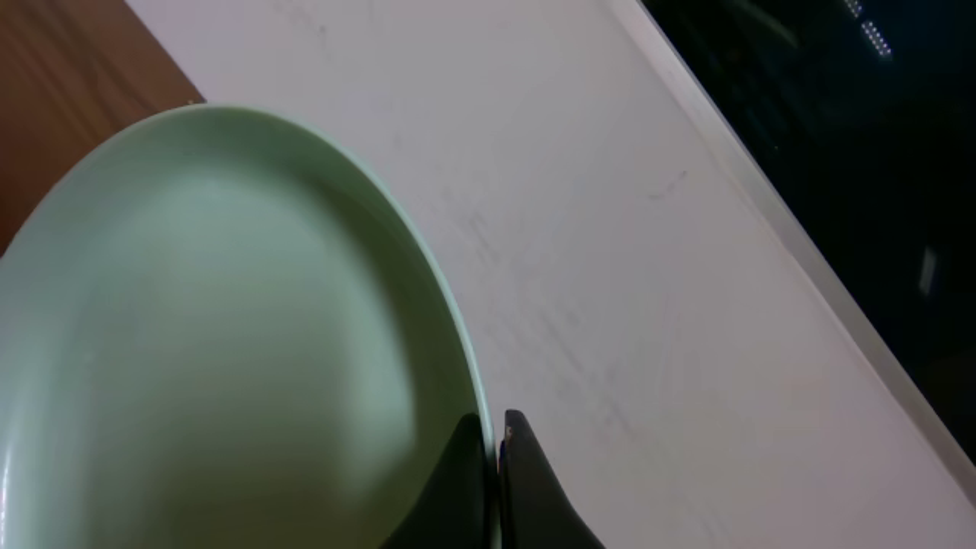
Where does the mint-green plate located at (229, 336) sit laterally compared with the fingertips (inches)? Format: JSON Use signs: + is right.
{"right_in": -2.8}
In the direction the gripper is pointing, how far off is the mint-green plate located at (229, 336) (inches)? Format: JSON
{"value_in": 1.9}
